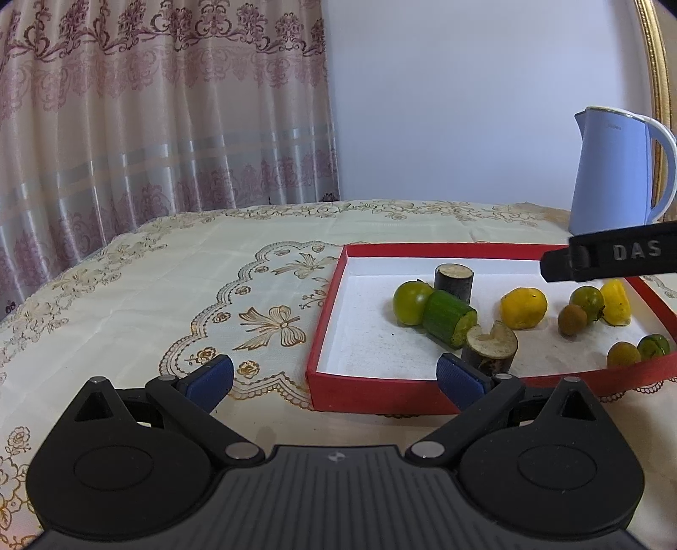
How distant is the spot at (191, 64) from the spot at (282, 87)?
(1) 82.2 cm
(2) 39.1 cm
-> 2
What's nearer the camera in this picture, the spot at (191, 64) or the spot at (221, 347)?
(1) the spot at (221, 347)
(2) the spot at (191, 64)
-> 1
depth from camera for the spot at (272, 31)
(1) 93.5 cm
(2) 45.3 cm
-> 1
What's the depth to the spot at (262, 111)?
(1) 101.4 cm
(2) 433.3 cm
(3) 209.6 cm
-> 1
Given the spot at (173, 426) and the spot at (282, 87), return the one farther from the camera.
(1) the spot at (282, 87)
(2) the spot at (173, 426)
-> 1
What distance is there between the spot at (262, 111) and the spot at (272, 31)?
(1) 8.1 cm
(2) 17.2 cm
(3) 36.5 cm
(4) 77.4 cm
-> 3
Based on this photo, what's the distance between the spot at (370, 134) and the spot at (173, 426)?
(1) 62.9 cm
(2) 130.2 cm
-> 2
